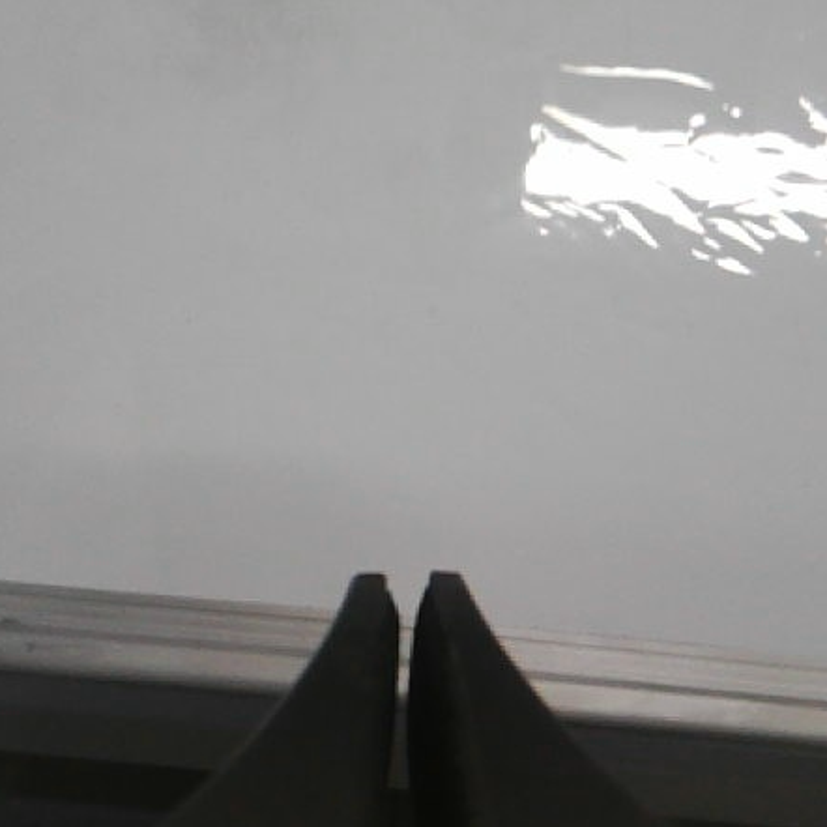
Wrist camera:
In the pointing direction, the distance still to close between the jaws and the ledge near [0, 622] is 0.089 m.
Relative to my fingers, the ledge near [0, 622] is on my left.
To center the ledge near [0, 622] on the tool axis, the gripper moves 0.095 m left and 0.059 m down.
